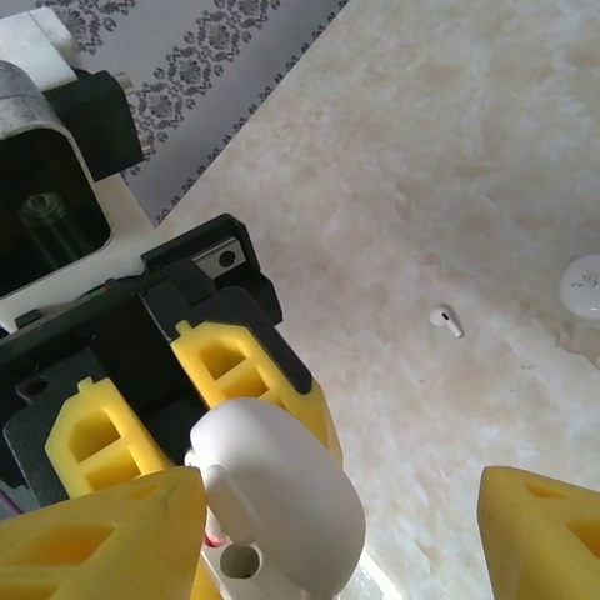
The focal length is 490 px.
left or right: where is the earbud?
right
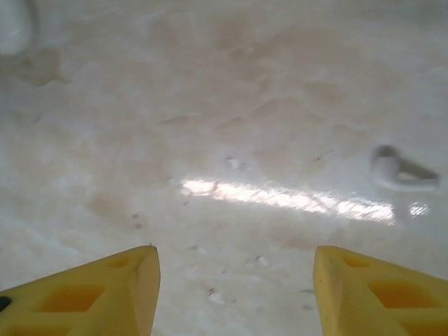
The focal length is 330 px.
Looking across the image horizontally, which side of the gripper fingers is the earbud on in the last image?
right
